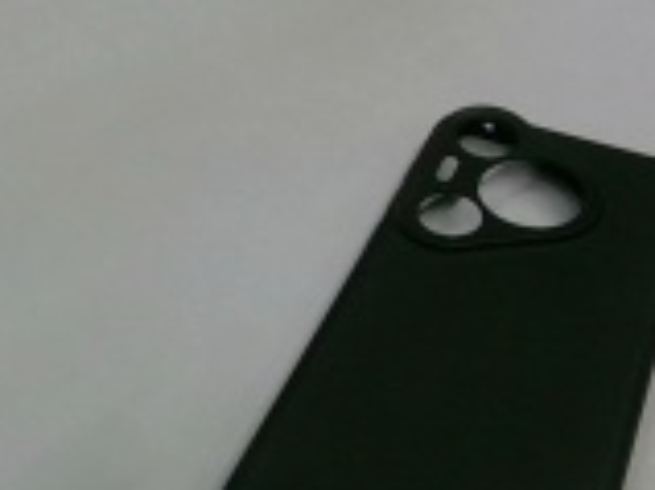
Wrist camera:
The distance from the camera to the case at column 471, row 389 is 0.211 metres.
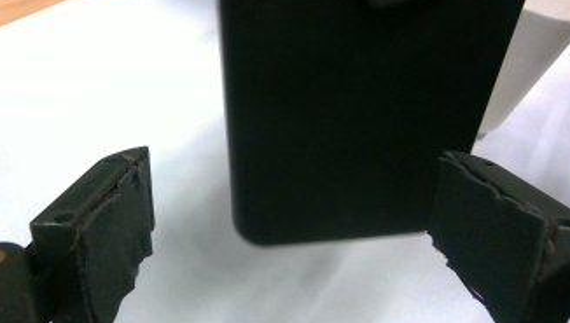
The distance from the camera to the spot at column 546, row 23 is 0.203 metres.
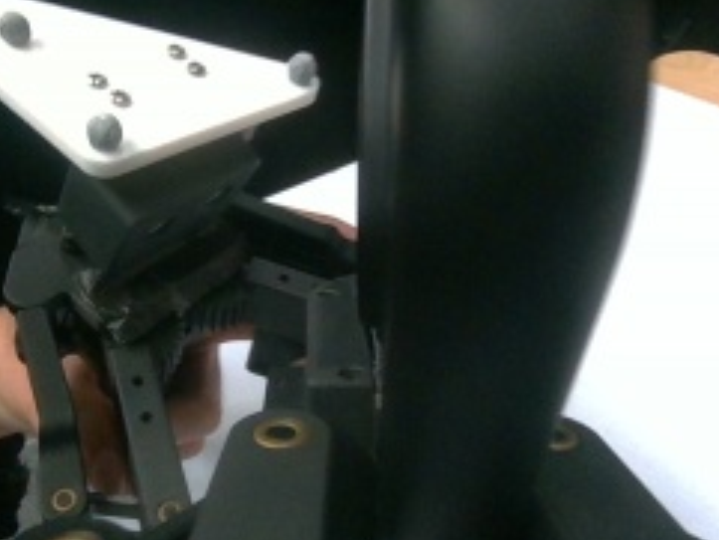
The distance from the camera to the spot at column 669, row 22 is 1.404 metres.
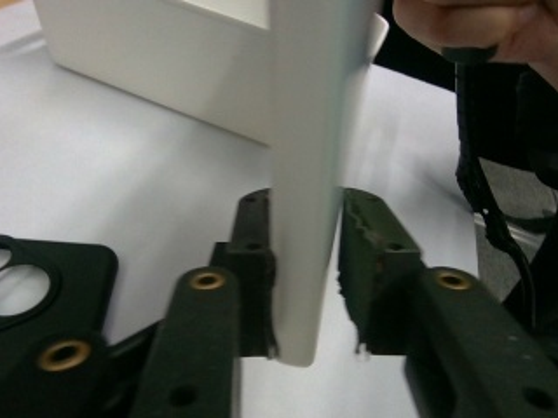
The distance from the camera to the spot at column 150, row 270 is 0.214 metres.
